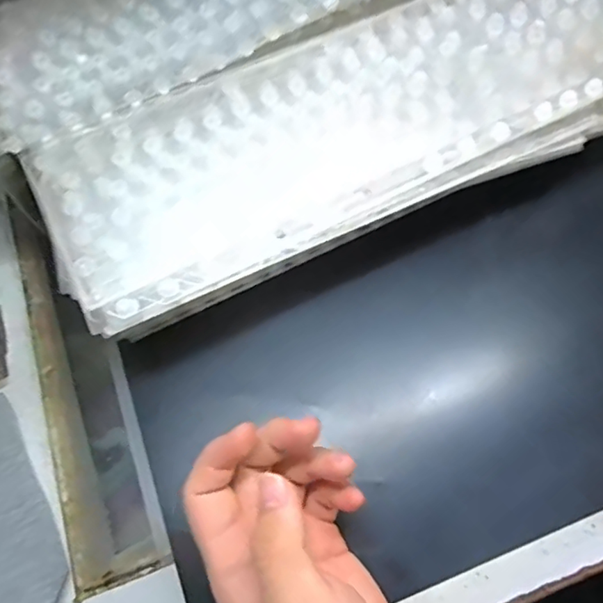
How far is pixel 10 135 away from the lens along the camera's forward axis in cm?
34.4

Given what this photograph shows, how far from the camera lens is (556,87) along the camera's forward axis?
13.43 inches

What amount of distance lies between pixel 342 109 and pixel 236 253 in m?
0.11

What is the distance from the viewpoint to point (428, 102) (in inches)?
13.26

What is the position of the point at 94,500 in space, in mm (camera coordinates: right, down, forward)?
(-119, 115, 311)

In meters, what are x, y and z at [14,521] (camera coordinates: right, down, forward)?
(-0.155, 0.119, 0.294)

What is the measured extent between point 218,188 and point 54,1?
0.21 m

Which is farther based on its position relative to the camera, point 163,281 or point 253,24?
point 253,24

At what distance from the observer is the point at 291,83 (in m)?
0.35

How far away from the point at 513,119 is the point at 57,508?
35.1 centimetres

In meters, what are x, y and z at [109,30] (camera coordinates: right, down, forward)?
(-0.126, -0.179, 0.380)

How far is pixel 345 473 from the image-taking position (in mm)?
243

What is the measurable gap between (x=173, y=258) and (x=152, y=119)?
0.10 metres

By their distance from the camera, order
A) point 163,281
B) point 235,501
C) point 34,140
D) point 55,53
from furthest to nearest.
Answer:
point 55,53 → point 34,140 → point 163,281 → point 235,501

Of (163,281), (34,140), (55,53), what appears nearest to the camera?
(163,281)

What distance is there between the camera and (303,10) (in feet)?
1.16

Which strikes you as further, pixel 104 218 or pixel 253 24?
pixel 253 24

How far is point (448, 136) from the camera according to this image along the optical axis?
325mm

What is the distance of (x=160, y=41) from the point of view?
0.37 metres

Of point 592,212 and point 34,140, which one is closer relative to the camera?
point 34,140

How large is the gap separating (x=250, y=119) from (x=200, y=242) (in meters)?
0.09

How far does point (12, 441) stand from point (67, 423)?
31 millimetres

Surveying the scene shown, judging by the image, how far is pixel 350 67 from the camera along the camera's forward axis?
1.154 feet
